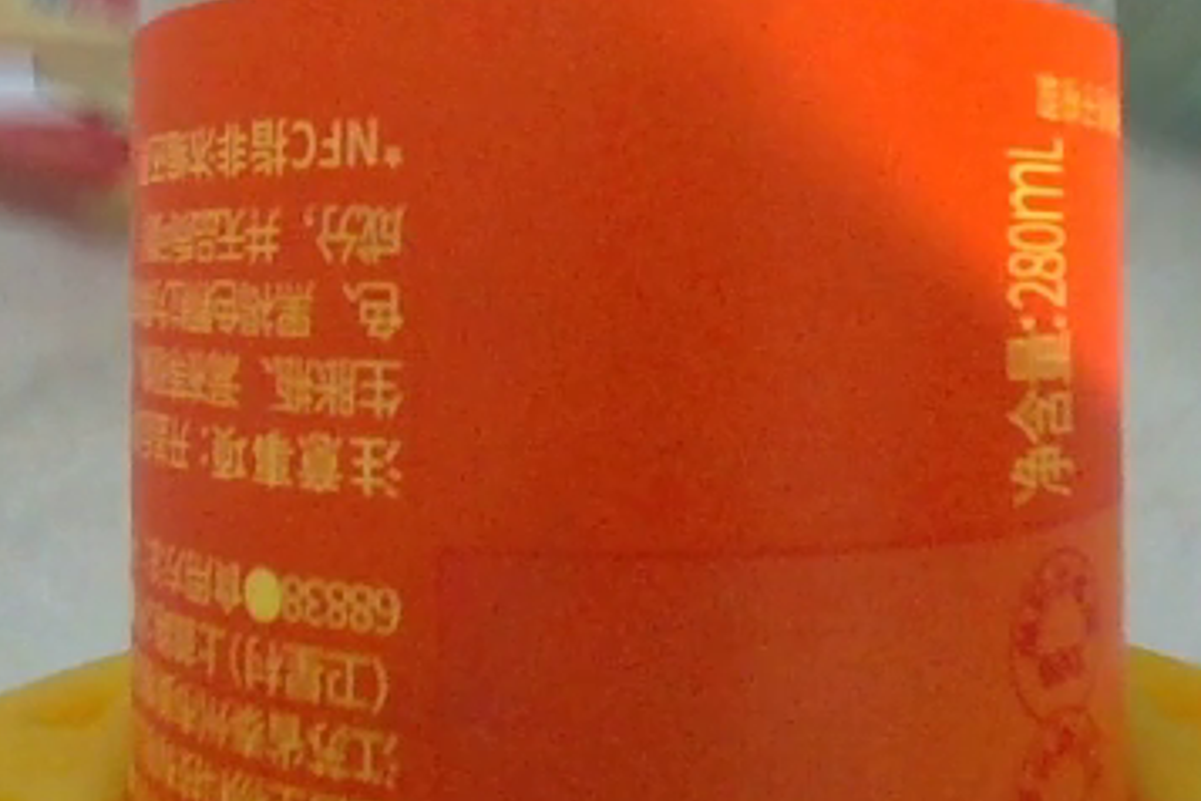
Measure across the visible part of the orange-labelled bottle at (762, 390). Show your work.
Actual size ~ 5.0 cm
Edges: (136, 390), (1118, 390)
Size in the image = 1118 - 136 = 982 px
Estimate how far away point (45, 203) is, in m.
0.256
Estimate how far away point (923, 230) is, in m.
0.059
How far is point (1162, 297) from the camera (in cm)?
31.6
